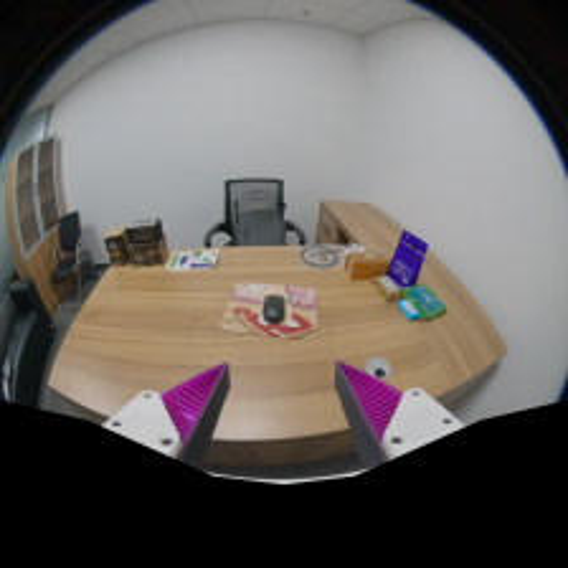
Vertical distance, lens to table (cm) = 44.2
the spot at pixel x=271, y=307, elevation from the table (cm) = 2.5
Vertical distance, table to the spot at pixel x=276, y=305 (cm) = 2.6
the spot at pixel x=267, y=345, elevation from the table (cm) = 0.0
